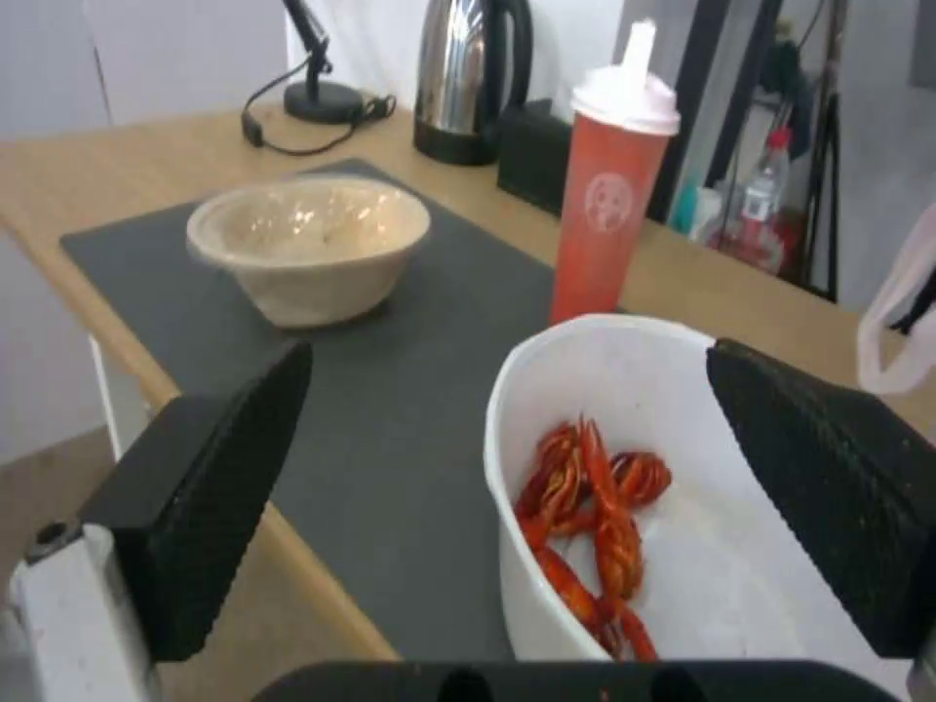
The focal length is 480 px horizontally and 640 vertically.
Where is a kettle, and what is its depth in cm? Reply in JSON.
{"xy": [463, 55], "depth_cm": 74.6}
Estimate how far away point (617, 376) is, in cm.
34.5
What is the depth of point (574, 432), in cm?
33.2
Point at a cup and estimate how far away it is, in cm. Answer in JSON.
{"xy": [625, 125], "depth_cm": 35.5}
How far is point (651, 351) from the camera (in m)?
0.343
